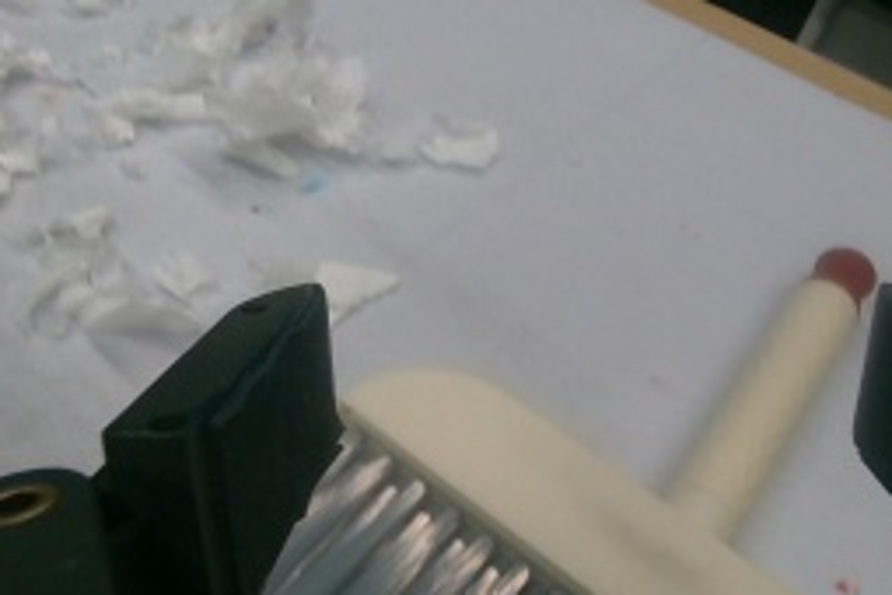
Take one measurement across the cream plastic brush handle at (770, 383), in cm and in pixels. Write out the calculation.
Physical size ≈ 2.1 cm
Edges: (747, 369), (806, 406)
Apparent size = √((806 − 747)² + (406 − 369)²) = 70 px
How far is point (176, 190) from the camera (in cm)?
23.8
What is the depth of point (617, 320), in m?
0.247
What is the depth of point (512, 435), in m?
0.203
